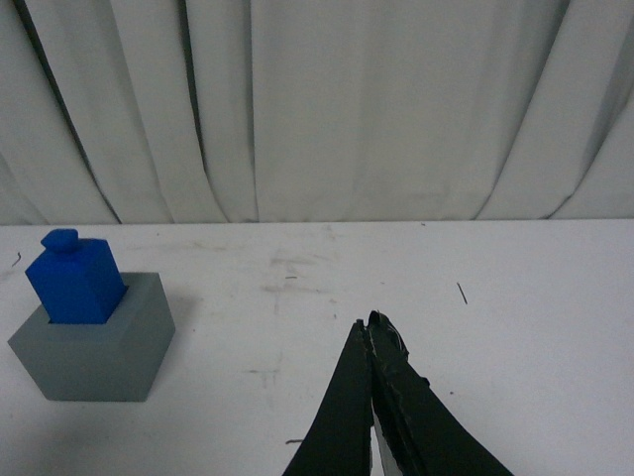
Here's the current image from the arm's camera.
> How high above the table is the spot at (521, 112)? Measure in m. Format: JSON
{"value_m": 0.182}
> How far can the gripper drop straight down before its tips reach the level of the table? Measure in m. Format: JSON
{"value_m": 0.247}
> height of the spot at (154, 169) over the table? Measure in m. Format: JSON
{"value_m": 0.101}
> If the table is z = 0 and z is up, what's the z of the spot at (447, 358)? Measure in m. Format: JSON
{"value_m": 0.000}
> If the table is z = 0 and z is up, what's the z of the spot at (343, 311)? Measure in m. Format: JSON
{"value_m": 0.000}
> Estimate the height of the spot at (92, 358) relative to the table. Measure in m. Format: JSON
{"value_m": 0.063}
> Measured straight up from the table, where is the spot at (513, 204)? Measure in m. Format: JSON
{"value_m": 0.038}
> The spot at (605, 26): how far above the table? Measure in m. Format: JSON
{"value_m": 0.281}
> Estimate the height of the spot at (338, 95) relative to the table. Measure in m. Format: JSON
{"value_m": 0.205}
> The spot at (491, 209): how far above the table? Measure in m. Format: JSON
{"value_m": 0.028}
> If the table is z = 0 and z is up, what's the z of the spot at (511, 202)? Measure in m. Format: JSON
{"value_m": 0.042}
